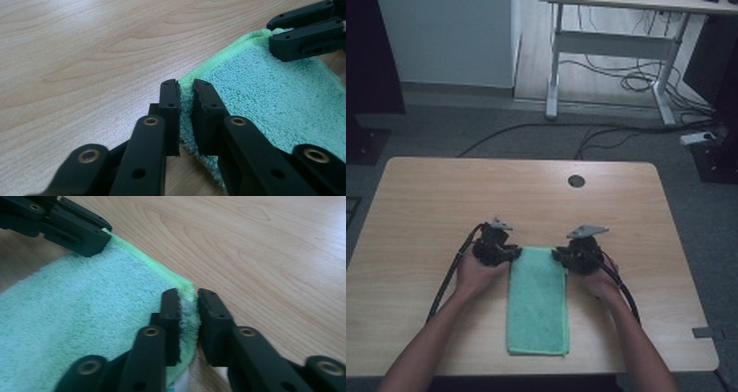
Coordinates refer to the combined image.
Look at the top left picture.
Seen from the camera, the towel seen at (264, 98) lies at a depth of 4 inches.
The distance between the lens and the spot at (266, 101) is 4 inches.
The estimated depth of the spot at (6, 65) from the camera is 4 inches.
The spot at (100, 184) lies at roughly 2 inches from the camera.
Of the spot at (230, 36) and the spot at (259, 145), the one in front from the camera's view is the spot at (259, 145).
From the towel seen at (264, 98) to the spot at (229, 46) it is 2 inches.
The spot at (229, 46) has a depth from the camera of 5 inches.
